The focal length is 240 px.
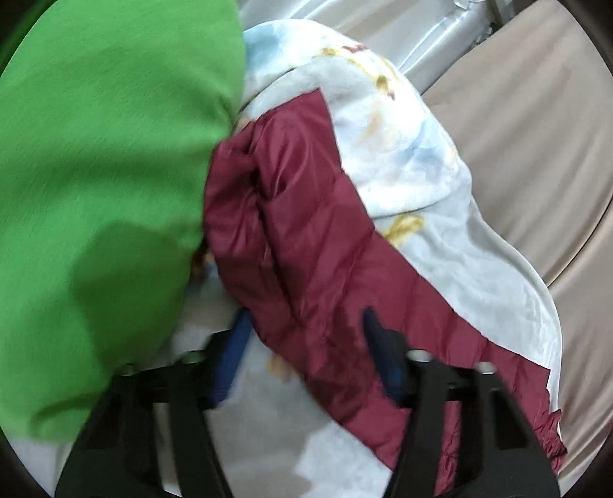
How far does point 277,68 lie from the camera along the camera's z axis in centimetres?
12.8

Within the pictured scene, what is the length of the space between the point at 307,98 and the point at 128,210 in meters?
0.13

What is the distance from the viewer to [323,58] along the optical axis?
0.426ft

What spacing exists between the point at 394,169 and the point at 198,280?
0.639ft

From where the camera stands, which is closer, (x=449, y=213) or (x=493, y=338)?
(x=493, y=338)

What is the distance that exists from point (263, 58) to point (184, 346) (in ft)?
0.63

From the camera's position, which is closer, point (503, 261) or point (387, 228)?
point (387, 228)

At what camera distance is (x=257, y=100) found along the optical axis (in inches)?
5.25

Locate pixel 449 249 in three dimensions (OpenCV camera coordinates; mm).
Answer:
(169, -2, 242)

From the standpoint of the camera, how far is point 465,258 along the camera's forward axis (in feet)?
0.81

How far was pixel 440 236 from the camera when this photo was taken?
243mm

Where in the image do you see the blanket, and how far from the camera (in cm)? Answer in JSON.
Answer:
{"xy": [402, 153], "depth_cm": 19.6}

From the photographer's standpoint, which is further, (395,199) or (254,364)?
(395,199)

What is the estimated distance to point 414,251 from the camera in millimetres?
223

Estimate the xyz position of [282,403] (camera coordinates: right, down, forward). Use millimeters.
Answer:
(-13, 91, 119)

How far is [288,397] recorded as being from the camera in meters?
0.12

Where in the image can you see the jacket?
(307,245)

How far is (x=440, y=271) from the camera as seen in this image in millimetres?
223

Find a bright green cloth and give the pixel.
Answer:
(104, 161)

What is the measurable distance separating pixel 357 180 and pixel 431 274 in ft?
0.40
